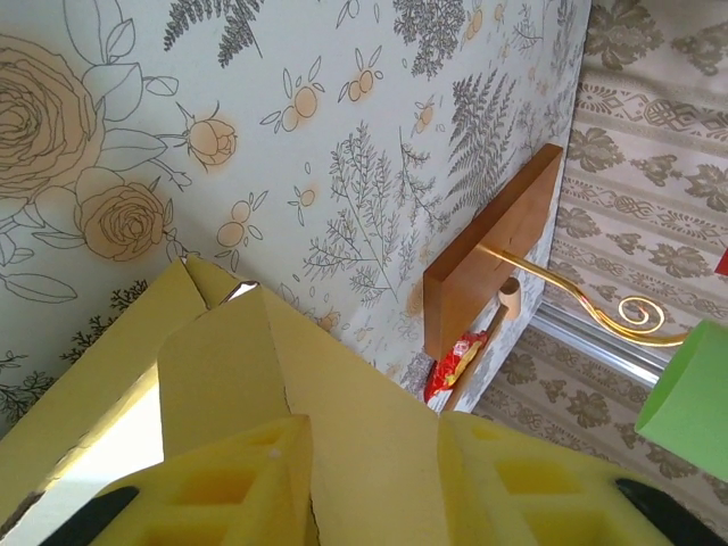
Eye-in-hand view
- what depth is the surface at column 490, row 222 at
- It's 37.4 cm away.
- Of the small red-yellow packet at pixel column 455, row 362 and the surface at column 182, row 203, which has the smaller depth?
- I'd say the surface at column 182, row 203.
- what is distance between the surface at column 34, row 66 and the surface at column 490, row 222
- It's about 32.5 cm.
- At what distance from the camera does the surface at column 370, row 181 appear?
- Estimated at 23.7 cm.
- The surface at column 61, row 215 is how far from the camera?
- 12.7 cm or so.
